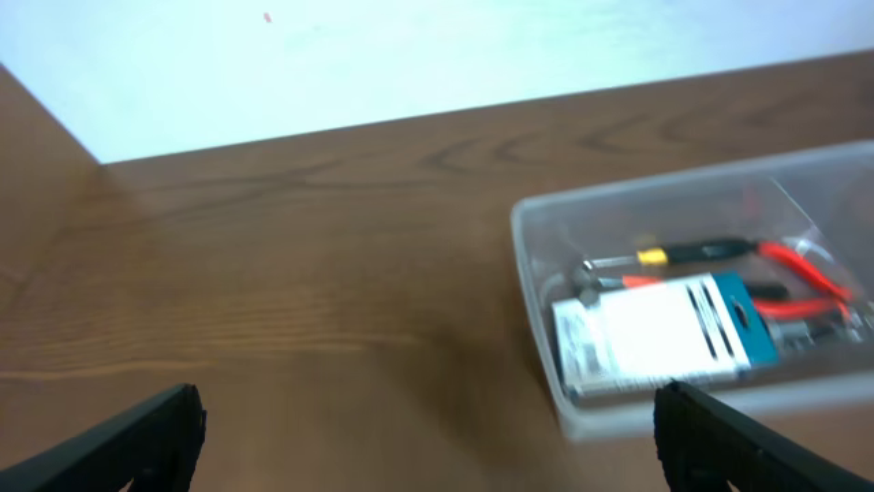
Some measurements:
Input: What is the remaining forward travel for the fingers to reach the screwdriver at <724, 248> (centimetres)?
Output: 30.7cm
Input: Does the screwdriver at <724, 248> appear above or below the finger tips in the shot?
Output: above
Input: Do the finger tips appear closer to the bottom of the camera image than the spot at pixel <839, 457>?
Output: no
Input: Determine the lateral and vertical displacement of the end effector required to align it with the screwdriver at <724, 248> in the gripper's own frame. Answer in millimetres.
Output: right by 271mm and down by 115mm
